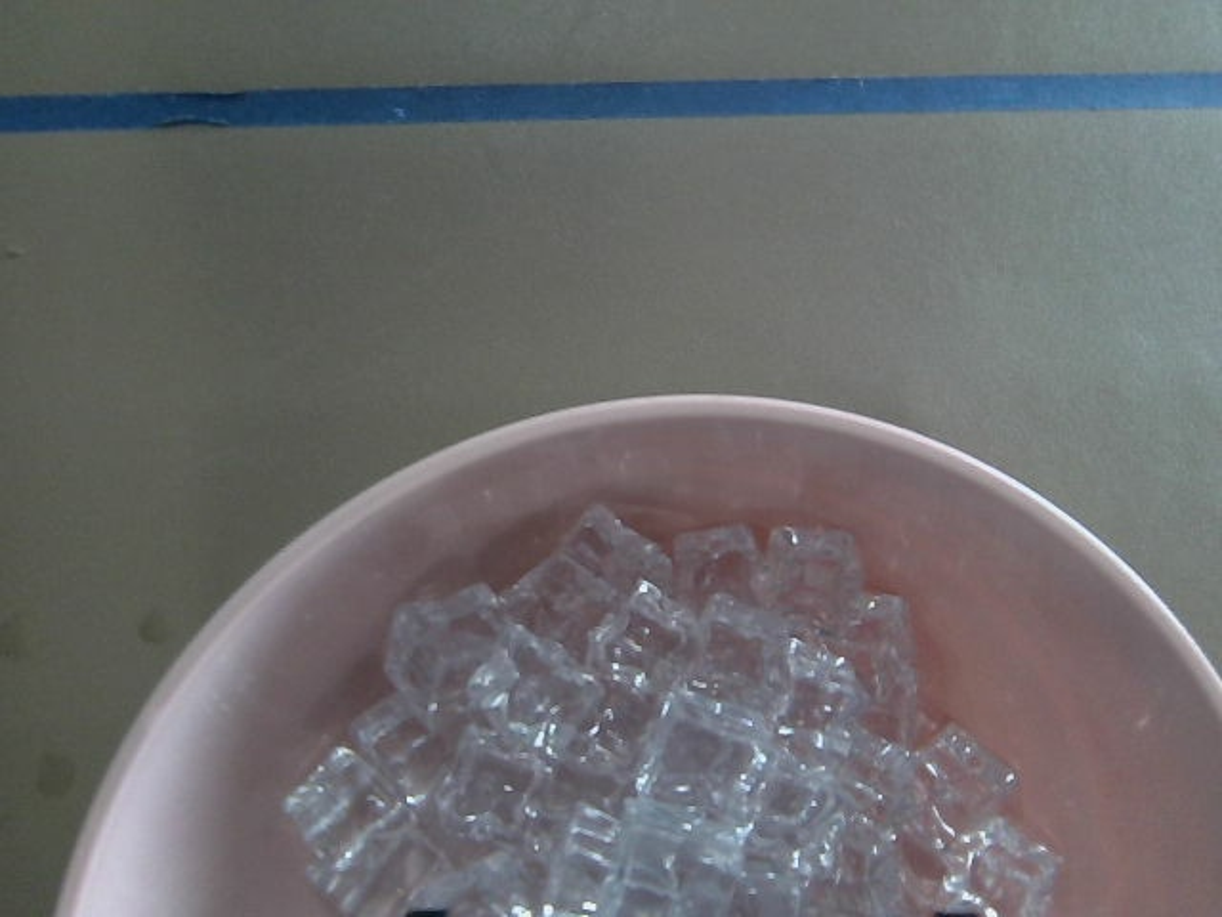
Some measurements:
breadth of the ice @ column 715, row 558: 20 mm
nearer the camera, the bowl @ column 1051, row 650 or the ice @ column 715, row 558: the bowl
